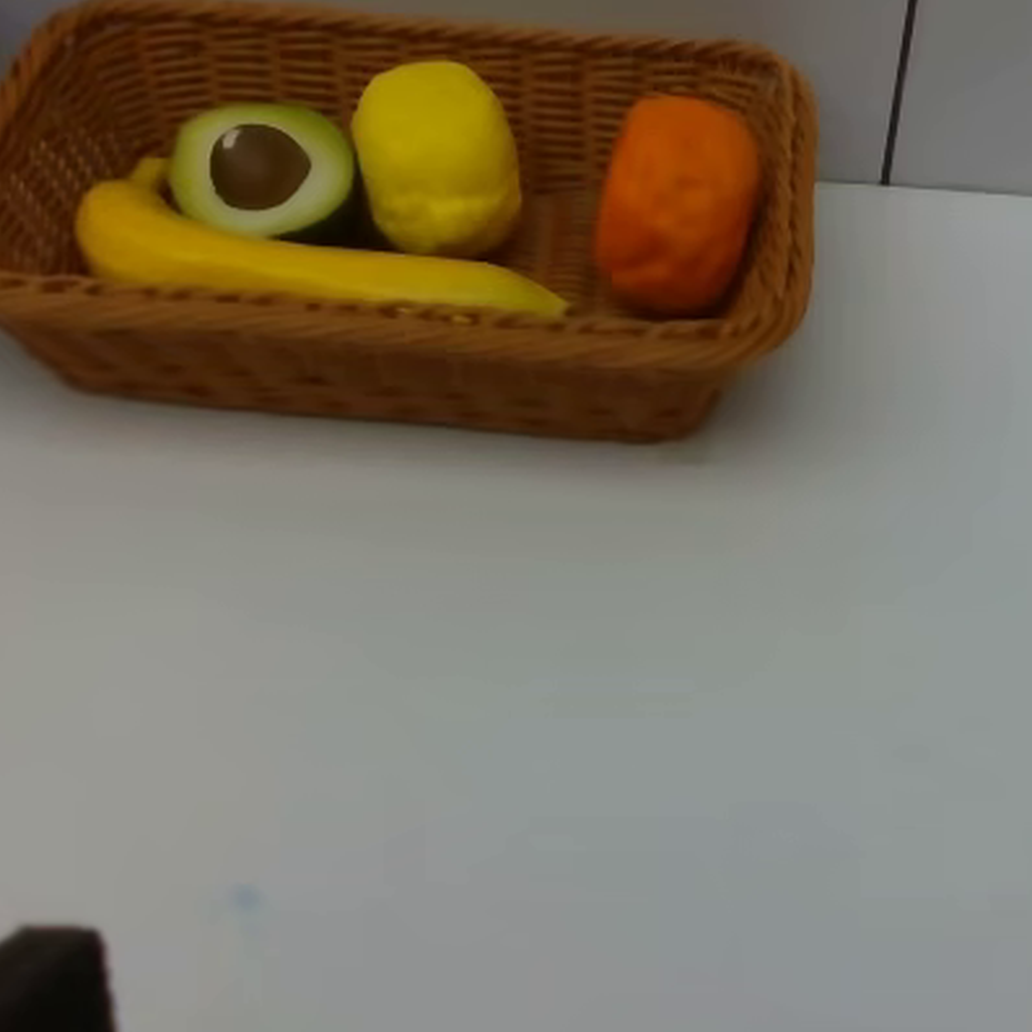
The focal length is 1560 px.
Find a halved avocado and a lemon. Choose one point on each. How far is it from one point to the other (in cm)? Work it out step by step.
Halved avocado: at (265, 172), depth ≈ 55.9 cm
Lemon: at (431, 128), depth ≈ 55.2 cm
Difference across the image ≈ 6.1 cm
Depth difference = 55.9 − 55.2 = 0.7 cm
Distance = √(difference across the image² + depth difference²) = √(6.1² + 0.7²) = 6.1 cm
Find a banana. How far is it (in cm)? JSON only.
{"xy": [133, 242], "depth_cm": 54.3}
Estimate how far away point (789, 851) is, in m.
0.444
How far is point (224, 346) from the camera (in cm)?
51.3
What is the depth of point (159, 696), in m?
0.473
